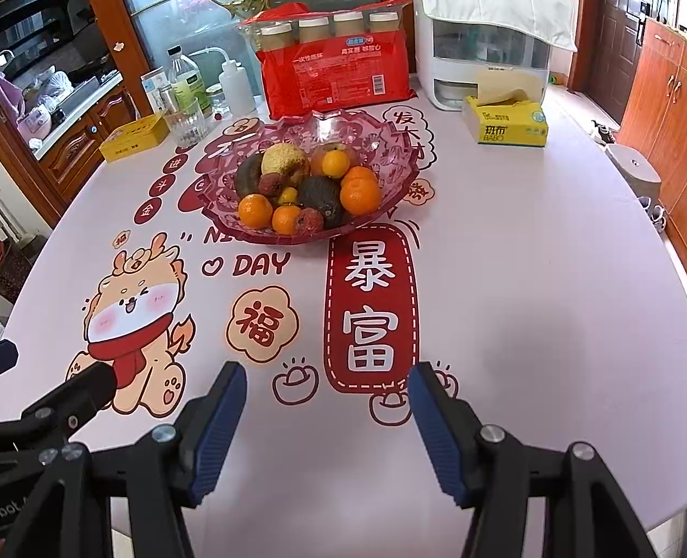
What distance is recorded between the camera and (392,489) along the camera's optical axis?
23.6 cm

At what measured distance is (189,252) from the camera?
1.366ft

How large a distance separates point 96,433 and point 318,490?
0.873 ft

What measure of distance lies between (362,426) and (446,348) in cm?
10.9

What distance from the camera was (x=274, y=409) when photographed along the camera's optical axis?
11.30 inches

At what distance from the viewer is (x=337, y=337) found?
1.066 ft

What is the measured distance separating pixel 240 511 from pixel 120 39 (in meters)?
0.98

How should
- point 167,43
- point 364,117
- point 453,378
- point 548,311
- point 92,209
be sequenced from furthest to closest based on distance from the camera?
point 167,43 → point 92,209 → point 364,117 → point 548,311 → point 453,378

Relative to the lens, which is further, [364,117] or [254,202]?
[364,117]

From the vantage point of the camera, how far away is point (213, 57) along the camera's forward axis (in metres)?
0.59

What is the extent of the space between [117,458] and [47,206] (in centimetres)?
155.4

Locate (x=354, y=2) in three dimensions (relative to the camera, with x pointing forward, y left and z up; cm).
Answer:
(54.4, -3.3, 61.0)

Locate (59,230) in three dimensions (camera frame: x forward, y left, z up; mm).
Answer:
(516, 609, 108)

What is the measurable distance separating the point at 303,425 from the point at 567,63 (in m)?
3.37

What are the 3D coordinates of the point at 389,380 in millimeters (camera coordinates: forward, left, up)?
(294, -43, -93)

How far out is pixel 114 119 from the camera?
1386 millimetres

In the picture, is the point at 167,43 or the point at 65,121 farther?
the point at 65,121

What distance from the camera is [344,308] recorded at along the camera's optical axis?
34.3cm

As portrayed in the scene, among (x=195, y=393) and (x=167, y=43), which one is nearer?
(x=195, y=393)

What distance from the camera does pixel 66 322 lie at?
37.0cm

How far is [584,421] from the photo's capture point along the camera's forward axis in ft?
0.78

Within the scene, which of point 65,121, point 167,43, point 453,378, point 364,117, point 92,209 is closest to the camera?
point 453,378

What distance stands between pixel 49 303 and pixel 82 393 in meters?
0.50
